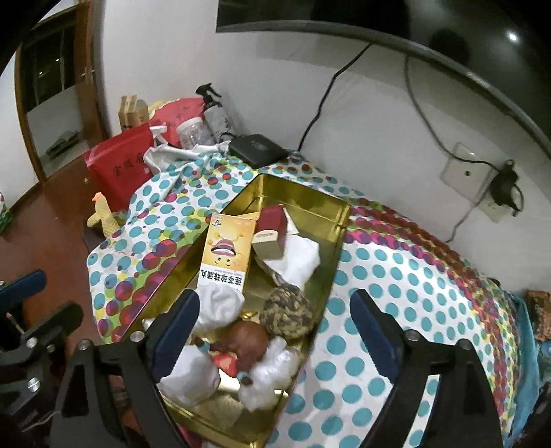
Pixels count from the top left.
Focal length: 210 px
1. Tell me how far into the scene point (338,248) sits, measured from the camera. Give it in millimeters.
About 264 mm.
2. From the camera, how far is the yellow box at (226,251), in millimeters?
About 216 mm.
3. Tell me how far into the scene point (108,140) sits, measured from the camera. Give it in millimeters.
About 301 mm.
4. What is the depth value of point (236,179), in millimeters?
About 399 mm.
